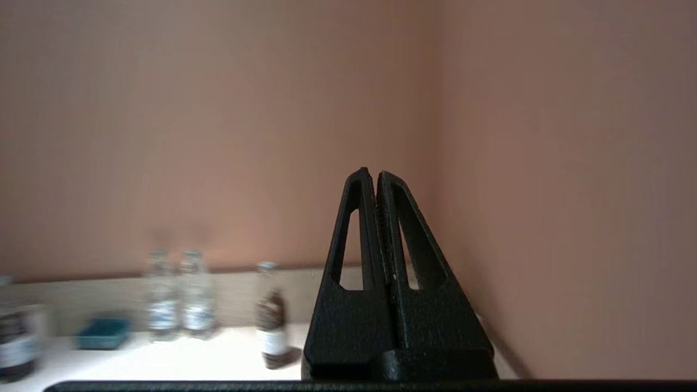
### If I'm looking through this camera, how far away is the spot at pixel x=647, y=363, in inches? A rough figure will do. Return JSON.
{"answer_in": 12}

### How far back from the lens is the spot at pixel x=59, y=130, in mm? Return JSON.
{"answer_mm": 832}

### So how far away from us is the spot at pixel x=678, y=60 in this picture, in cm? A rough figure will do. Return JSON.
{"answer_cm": 28}

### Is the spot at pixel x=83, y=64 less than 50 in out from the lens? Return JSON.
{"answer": true}

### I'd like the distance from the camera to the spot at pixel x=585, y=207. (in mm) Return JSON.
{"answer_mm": 381}

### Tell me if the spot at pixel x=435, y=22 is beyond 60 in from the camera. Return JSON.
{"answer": false}

